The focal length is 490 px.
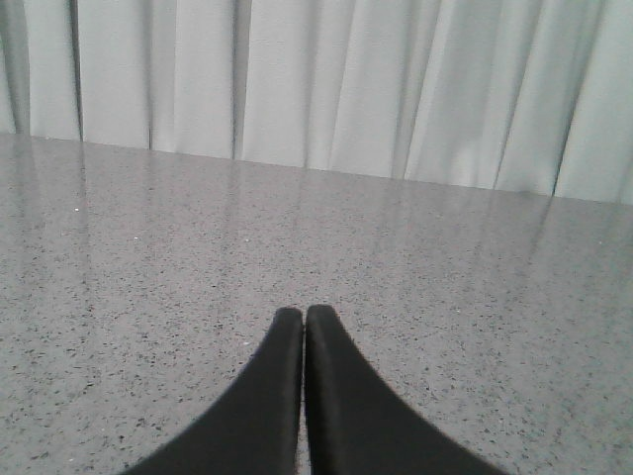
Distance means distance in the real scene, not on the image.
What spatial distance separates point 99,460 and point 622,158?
0.80 metres

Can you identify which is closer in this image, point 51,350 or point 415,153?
point 51,350

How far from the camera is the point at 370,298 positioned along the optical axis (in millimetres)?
407

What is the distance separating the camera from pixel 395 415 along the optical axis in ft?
0.23

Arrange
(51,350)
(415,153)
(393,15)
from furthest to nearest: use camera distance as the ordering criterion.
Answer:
1. (415,153)
2. (393,15)
3. (51,350)

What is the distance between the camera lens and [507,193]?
75.4 centimetres

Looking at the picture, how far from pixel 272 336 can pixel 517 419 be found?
0.25 metres

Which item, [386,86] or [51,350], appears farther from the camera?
[386,86]

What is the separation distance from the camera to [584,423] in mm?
289

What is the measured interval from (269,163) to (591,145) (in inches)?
19.39

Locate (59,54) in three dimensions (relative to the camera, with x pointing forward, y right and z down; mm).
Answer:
(731, -366, -236)

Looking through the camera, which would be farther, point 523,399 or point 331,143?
point 331,143

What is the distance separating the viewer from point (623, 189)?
0.77 m

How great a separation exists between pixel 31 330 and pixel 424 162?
0.60m

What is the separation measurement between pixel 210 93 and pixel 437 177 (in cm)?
37.9

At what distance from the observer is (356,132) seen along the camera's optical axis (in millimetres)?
752

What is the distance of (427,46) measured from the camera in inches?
27.98

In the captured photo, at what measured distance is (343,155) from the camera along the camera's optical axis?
0.77 metres

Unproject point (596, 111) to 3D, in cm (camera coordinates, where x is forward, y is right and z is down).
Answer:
(72.2, 43.1, -15.0)

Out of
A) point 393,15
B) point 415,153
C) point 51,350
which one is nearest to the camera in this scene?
point 51,350

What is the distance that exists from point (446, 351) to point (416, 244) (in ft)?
0.63

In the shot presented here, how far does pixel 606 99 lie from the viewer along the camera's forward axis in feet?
2.35

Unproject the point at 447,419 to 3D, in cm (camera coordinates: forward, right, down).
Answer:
(28.4, 8.3, 12.0)
